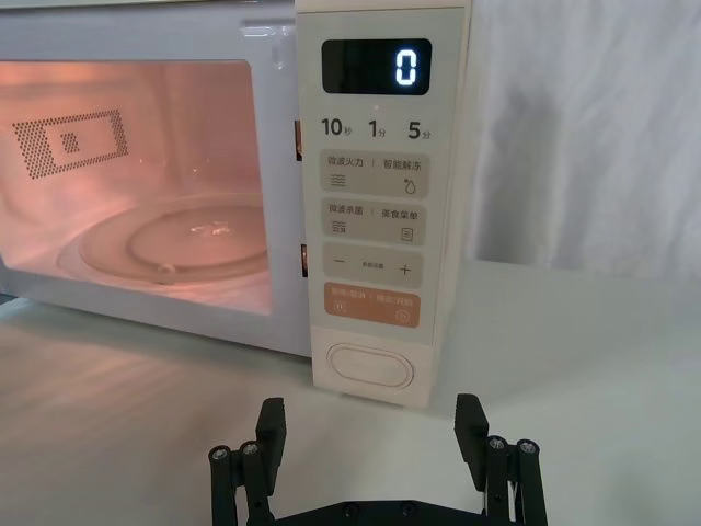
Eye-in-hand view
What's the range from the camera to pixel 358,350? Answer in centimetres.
Around 27.4 centimetres.
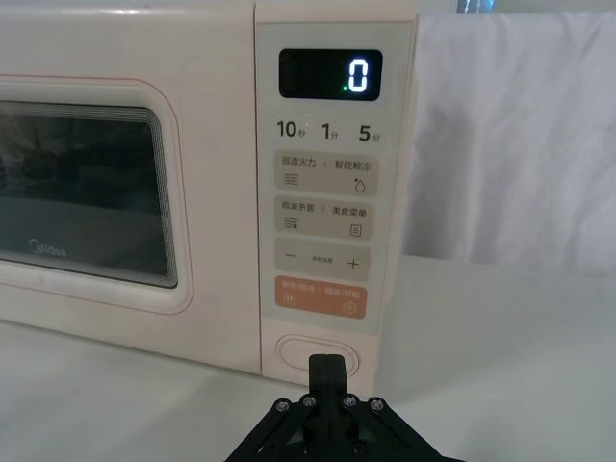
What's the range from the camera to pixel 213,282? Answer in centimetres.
Around 25.5 centimetres.
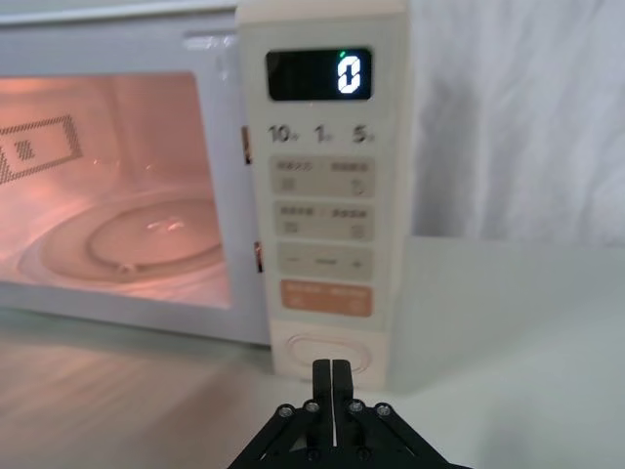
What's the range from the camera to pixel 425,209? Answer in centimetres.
Around 57.4 centimetres.
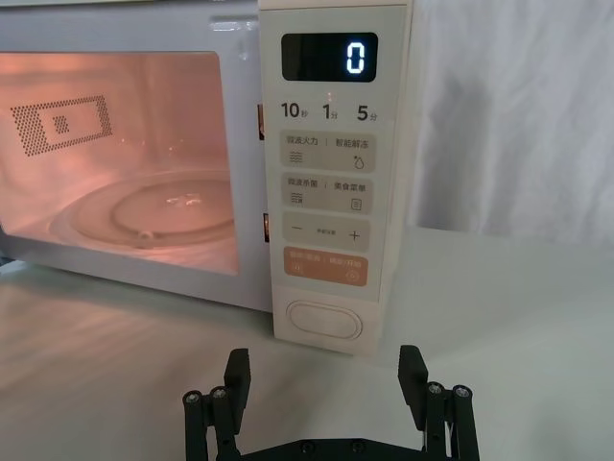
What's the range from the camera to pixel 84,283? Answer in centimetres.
Around 38.7 centimetres.
